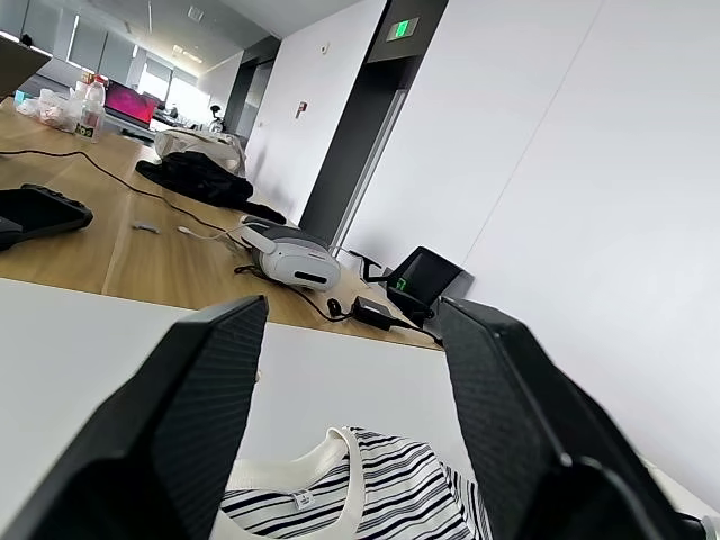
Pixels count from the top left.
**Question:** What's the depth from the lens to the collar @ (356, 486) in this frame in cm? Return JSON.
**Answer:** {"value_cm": 28.8}

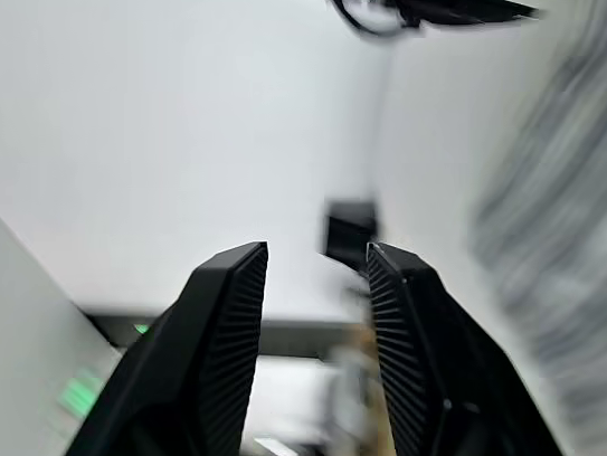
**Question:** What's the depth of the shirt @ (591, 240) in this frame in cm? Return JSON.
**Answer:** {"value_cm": 18.4}

